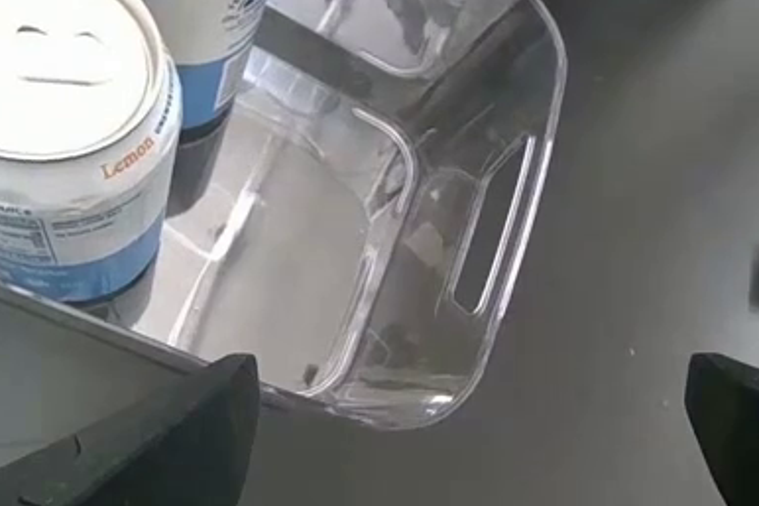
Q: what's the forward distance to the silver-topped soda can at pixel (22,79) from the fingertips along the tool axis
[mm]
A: 49 millimeters
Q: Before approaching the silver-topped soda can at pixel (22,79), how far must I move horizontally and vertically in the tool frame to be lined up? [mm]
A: 99 millimeters to the left and 48 millimeters up
